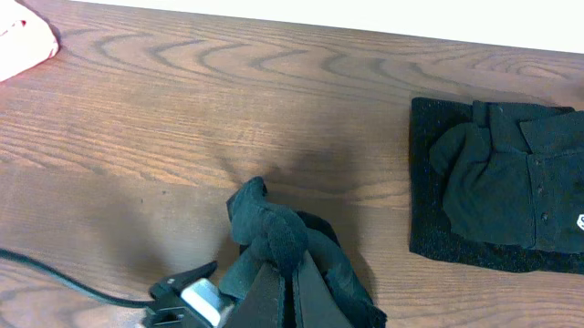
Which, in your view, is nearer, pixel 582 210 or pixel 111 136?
pixel 582 210

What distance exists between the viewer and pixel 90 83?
1.796ft

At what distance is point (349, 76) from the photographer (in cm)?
55.8

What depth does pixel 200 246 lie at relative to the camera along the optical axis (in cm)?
46.9

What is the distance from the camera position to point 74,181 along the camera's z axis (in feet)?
1.626

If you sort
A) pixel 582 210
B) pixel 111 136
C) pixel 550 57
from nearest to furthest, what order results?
pixel 582 210 < pixel 111 136 < pixel 550 57

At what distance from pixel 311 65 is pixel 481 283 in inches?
18.42

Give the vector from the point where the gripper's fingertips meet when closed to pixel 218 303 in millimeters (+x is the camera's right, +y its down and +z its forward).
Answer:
(-62, 89, 163)

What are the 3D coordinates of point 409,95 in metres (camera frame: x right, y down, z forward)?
(0.223, -0.125, 0.548)

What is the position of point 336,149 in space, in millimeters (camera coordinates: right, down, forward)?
(82, -22, 517)

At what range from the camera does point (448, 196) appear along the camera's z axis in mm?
418

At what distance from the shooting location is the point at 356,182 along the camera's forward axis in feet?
1.643

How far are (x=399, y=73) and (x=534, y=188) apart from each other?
0.289 meters

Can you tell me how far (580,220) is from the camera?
0.399 metres

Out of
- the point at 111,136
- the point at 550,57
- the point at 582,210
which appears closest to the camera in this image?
the point at 582,210

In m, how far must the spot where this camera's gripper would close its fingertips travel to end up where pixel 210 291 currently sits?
0.205

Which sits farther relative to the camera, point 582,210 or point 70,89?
point 70,89

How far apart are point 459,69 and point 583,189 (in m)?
0.279

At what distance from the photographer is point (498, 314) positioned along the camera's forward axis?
44.7 cm

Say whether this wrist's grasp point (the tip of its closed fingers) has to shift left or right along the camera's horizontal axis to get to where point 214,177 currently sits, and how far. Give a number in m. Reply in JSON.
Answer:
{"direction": "left", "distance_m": 0.126}

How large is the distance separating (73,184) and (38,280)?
0.152m

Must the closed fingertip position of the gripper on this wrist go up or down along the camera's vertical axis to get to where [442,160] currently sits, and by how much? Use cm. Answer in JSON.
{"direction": "up", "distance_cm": 3.7}

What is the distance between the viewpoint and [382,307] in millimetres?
447

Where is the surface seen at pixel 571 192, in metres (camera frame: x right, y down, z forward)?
(0.395, 0.042, 0.410)

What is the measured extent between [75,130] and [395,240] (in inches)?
22.92

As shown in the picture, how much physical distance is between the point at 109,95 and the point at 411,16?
575mm
